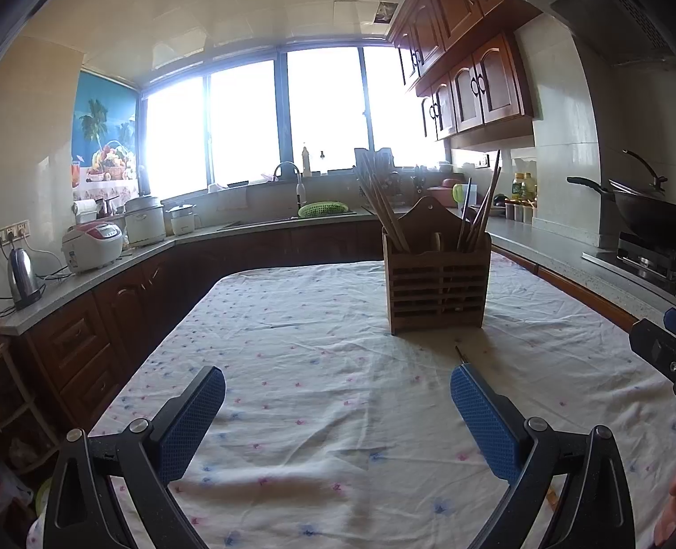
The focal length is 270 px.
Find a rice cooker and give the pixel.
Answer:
[93, 246]

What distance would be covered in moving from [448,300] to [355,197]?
1639 mm

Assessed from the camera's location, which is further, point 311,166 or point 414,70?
point 311,166

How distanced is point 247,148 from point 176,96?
94.4cm

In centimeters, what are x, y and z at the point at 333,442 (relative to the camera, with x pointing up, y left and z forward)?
(-14.5, 0.4, 20.6)

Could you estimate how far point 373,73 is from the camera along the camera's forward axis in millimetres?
1815

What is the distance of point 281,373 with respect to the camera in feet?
1.018

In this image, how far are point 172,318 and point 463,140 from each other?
2187mm

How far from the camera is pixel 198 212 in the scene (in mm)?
1893

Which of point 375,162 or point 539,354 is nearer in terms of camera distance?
point 539,354

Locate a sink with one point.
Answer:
[286, 219]

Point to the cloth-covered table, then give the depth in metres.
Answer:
[312, 321], 0.438 metres

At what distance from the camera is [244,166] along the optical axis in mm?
2016

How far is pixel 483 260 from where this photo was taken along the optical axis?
0.338 meters

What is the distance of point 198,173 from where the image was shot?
1988mm

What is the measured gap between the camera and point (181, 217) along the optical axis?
1.586 meters

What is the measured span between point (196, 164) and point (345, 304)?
214.9cm

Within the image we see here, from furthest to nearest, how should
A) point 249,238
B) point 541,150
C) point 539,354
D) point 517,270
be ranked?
1. point 249,238
2. point 541,150
3. point 517,270
4. point 539,354

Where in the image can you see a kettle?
[22,276]

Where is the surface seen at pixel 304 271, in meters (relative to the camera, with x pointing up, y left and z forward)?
(0.009, 0.085, 0.693)

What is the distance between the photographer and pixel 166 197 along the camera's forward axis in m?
2.023

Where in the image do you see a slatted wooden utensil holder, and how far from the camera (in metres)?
(438, 286), 0.353 metres
